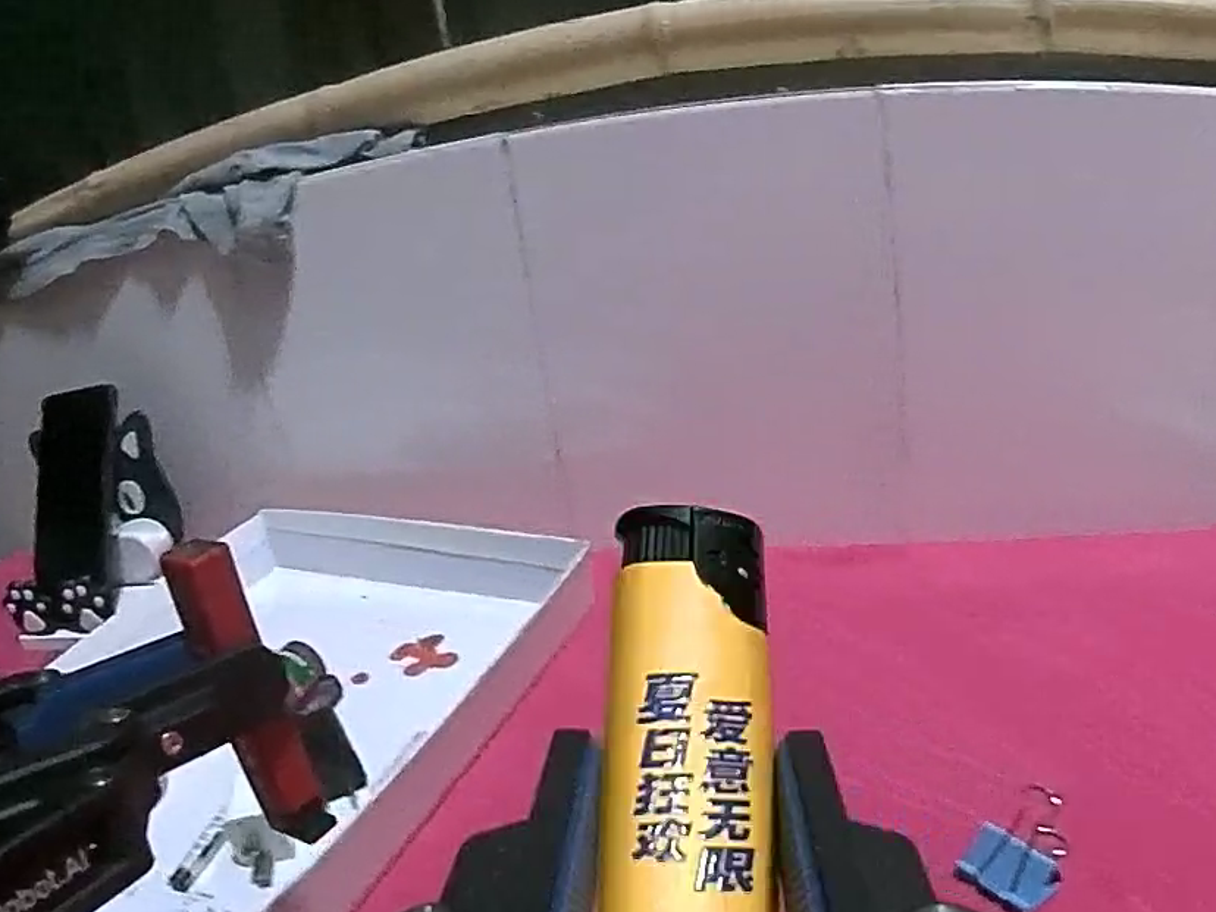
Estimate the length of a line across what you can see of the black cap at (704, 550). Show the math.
True size ≈ 2.4 cm
Edge pixels: (624, 513), (763, 578)
Apparent size = √((763 − 624)² + (578 − 513)²) = 153 px
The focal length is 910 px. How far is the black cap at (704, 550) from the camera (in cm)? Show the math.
Depth = focal length × true size ÷ apparent size = 910 × 2.4 ÷ 153 = 14.3 cm
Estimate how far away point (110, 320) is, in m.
0.54
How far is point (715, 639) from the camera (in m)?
0.13
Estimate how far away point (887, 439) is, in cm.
48.0
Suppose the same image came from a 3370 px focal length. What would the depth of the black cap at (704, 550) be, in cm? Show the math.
Depth = focal length × true size ÷ apparent size = 3370 × 2.4 ÷ 153 = 52.9 cm
